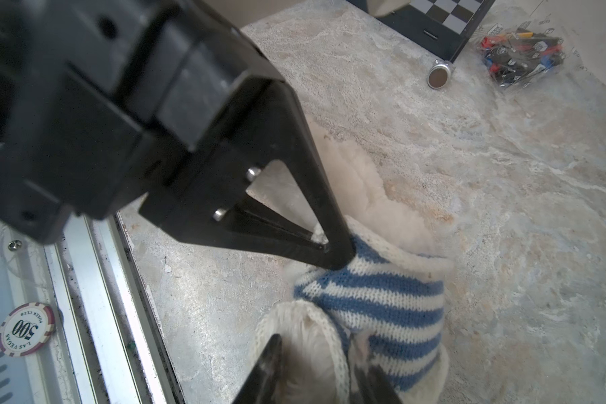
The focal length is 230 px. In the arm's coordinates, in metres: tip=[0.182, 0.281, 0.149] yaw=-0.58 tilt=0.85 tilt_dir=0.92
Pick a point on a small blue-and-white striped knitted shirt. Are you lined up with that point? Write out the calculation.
Small blue-and-white striped knitted shirt: pixel (384, 295)
Going straight down, the gripper lands at: (308, 348)
Error right in the image ≈ 0.036 m
Error up in the image ≈ 0.019 m
Image right, in the arm's axes = (cos(yaw), sin(yaw)) = (cos(-0.58), sin(-0.58)) = (0.836, -0.548)
Image up, in the arm's axes = (-sin(yaw), cos(yaw)) = (0.548, 0.836)
Move = error right × image right + error up × image up = 0.036 × (0.836, -0.548) + 0.019 × (0.548, 0.836) = (0.041, -0.004) m
New position = tip + move = (0.182, 0.281) + (0.041, -0.004) = (0.223, 0.277) m
Distance to move = √(0.041² + (-0.004)²) = 0.041 m
Lined up (within 0.02 m)? 0.041 ≥ 0.02, so no
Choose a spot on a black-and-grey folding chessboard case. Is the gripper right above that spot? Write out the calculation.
Black-and-grey folding chessboard case: pixel (438, 24)
Going straight down, the gripper lands at: (308, 348)
Error right in the image ≈ 0.193 m
Error up in the image ≈ 0.368 m
Image right, in the arm's axes = (cos(yaw), sin(yaw)) = (cos(-0.58), sin(-0.58)) = (0.836, -0.548)
Image up, in the arm's axes = (-sin(yaw), cos(yaw)) = (0.548, 0.836)
Move = error right × image right + error up × image up = 0.193 × (0.836, -0.548) + 0.368 × (0.548, 0.836) = (0.363, 0.202) m
New position = tip + move = (0.182, 0.281) + (0.363, 0.202) = (0.545, 0.483) m
Distance to move = √(0.363² + 0.202²) = 0.415 m
Lined up (within 0.02 m)? 0.415 ≥ 0.02, so no
